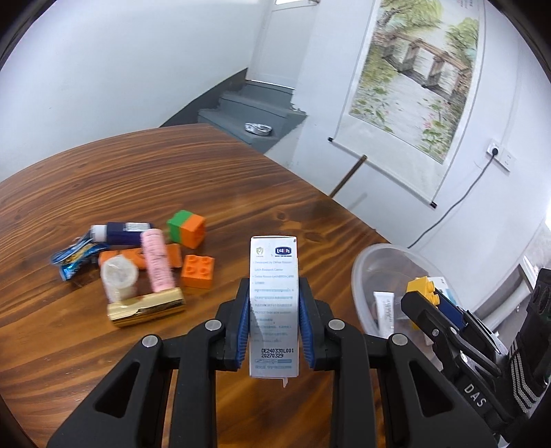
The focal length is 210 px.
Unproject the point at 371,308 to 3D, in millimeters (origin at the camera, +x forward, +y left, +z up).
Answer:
(239, -129, -100)

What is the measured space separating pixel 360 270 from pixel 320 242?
9.0cm

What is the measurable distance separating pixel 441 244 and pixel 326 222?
992 mm

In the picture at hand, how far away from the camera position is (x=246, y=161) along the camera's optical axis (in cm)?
49.4

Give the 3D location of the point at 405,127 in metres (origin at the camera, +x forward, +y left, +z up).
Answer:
(0.867, -0.719, 0.554)

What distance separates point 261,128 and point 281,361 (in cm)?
145.3

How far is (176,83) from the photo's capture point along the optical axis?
4.340 ft

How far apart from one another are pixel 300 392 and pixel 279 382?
0.89 inches

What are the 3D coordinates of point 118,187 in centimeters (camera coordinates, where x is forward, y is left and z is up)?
(31.5, 28.7, 8.1)

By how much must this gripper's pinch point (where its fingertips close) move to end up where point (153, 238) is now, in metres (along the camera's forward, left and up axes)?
(0.071, 0.127, 0.026)

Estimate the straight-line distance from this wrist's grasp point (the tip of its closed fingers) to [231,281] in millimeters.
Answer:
114

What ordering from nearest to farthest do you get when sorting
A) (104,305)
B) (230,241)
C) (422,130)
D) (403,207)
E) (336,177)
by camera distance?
(104,305) → (230,241) → (422,130) → (403,207) → (336,177)

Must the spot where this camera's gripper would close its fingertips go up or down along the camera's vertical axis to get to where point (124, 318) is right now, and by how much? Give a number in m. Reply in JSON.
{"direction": "down", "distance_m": 0.048}

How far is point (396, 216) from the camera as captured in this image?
1074 millimetres

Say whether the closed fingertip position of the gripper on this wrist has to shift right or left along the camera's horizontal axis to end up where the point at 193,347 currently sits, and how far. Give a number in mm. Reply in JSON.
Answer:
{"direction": "left", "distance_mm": 27}

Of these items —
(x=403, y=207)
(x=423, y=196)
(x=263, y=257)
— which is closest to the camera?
(x=263, y=257)

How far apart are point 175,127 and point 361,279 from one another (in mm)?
731

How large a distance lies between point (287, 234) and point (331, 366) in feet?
0.848

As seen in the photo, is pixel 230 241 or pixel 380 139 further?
pixel 380 139

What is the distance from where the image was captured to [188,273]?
0.205 m

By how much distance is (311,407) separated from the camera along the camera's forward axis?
0.140 meters

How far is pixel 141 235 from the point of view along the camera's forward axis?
0.659ft

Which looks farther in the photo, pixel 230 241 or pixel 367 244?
pixel 367 244

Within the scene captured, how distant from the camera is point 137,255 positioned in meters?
0.204

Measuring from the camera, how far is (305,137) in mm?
1407

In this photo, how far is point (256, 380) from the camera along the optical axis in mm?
154
